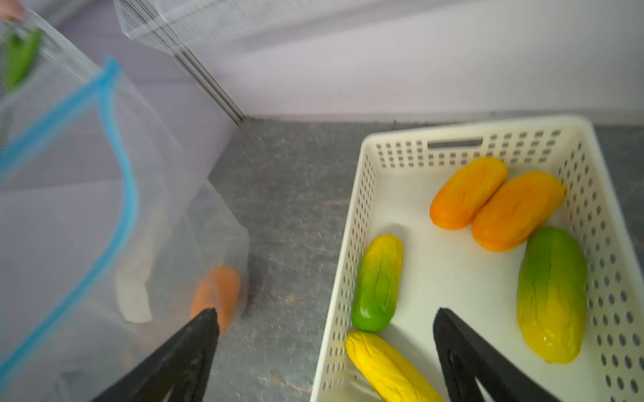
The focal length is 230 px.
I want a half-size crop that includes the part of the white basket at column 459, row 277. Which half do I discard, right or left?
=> left
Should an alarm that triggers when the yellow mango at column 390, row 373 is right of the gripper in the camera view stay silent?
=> no
